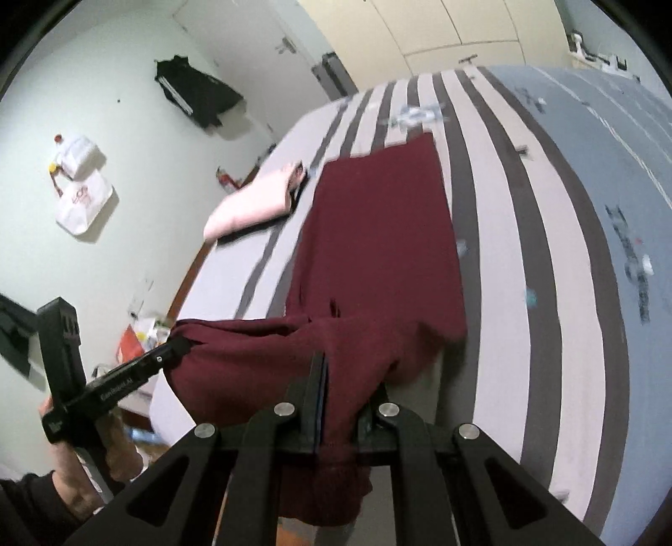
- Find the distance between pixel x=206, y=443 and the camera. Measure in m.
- 0.062 meters
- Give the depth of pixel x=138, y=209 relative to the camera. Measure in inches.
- 55.9 inches
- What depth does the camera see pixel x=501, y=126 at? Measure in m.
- 0.390 meters
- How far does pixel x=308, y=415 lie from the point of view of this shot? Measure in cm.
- 8.0 centimeters
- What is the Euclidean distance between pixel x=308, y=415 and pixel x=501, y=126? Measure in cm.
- 62.0 centimeters
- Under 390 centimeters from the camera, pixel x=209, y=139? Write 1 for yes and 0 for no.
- 1
